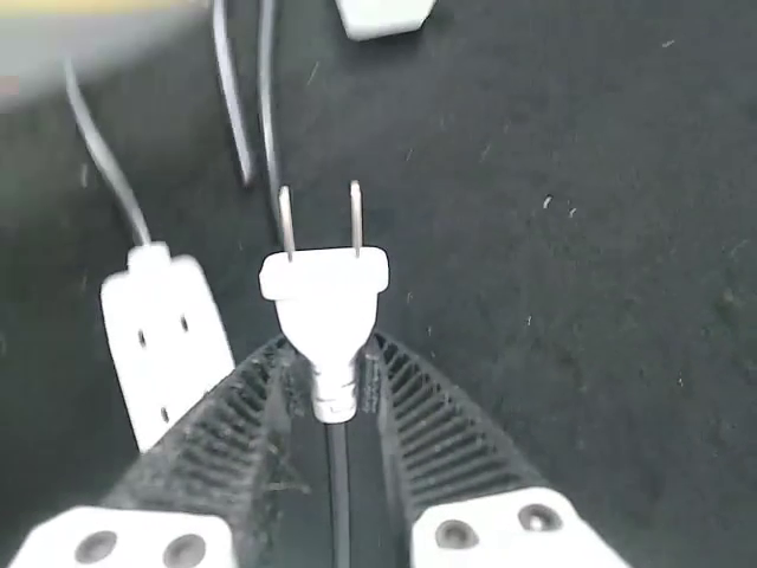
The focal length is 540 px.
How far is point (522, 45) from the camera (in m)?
0.206
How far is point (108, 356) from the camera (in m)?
0.167
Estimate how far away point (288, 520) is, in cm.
16.9
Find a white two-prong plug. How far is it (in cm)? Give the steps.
Pixel: (324, 290)
Edge pixels: (261, 283), (376, 311)
Size in the image = √((376 - 261)² + (311 - 283)²) = 118 px
Actual size ≈ 2.5 cm
Depth = focal length · actual size / size in the image = 540 · 2.5 / 118 = 11.4 cm
